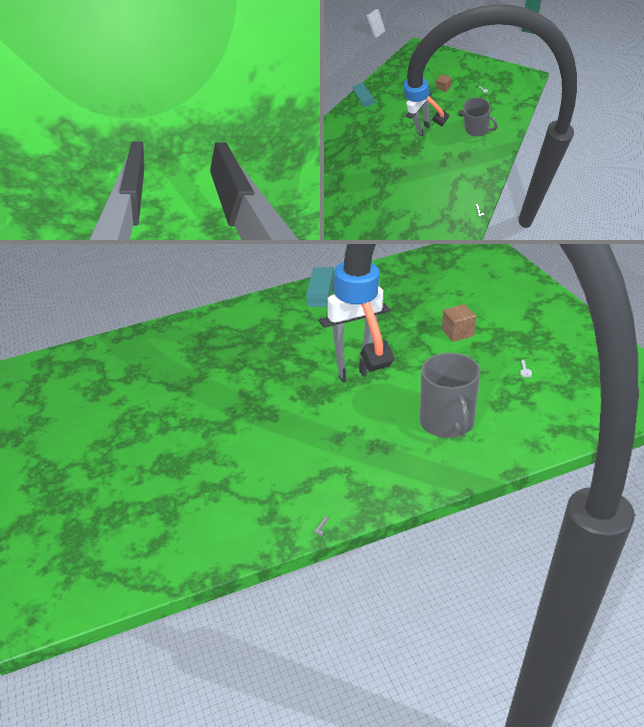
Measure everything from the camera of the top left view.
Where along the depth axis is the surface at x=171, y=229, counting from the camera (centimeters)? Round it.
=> 16cm
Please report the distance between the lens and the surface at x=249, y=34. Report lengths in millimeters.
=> 86mm
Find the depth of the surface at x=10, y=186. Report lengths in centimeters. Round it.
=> 12cm
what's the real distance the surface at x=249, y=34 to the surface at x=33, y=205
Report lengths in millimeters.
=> 175mm
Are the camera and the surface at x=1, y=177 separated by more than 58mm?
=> yes
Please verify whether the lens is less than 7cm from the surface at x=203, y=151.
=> no
